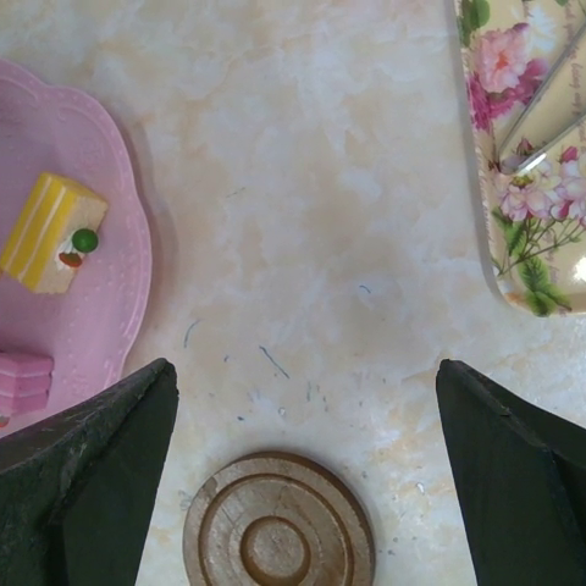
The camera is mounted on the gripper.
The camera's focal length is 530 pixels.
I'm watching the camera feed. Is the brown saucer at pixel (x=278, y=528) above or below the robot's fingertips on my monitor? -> below
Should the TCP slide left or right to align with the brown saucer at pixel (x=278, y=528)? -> left
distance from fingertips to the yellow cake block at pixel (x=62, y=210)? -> 8.7 inches
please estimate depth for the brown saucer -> 11.5 inches
